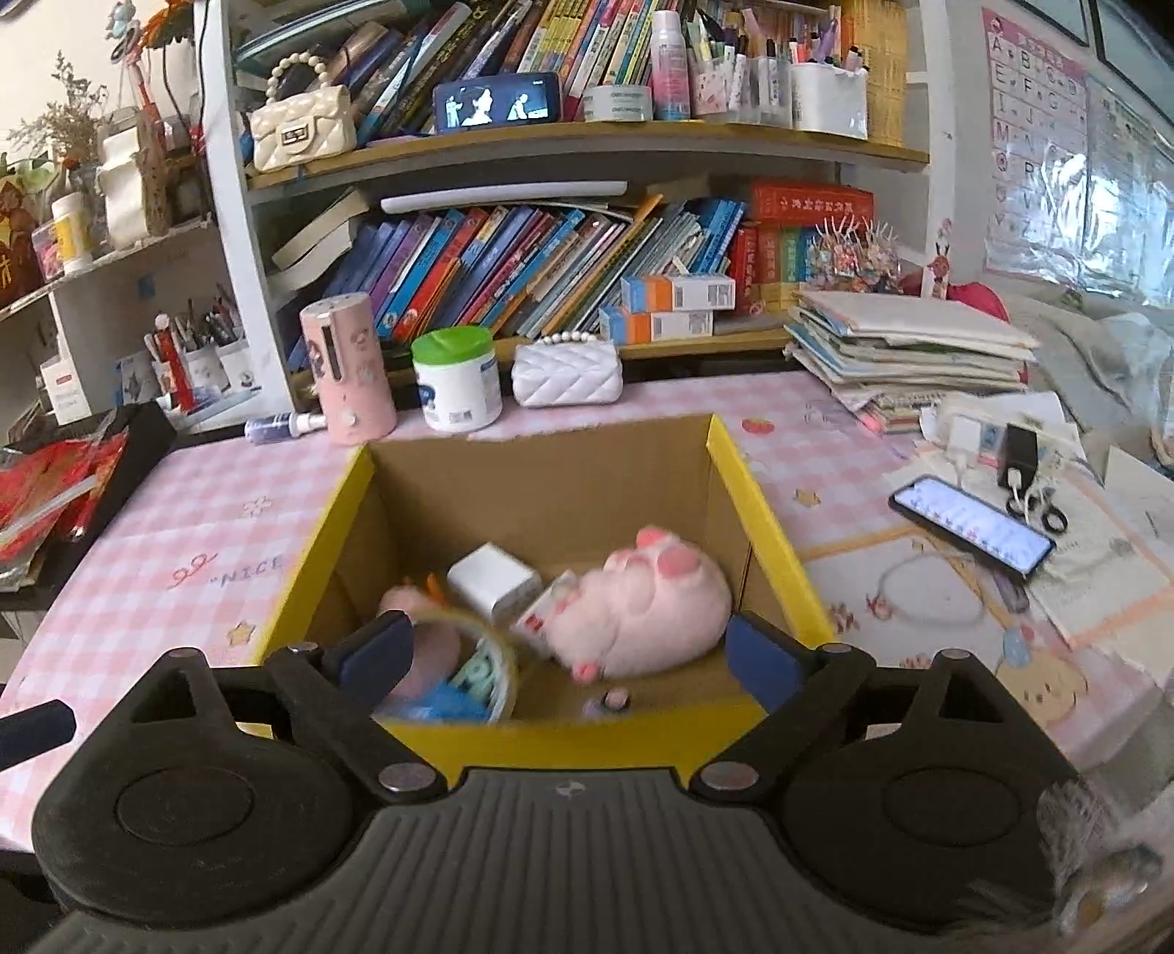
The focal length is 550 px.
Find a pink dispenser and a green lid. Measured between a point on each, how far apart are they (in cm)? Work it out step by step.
Pink dispenser: at (336, 326), depth ≈ 51.9 cm
Green lid: at (446, 346), depth ≈ 56.6 cm
Gap across the image ≈ 11.2 cm
Depth gap = 56.6 − 51.9 = 4.7 cm
Straight-line distance = √(gap across the image² + depth gap²) = √(11.2² + 4.7²) = 12.1 cm
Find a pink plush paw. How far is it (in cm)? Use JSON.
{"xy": [679, 561], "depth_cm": 28.1}
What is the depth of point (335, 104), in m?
0.459
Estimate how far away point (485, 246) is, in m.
0.656
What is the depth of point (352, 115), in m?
0.499
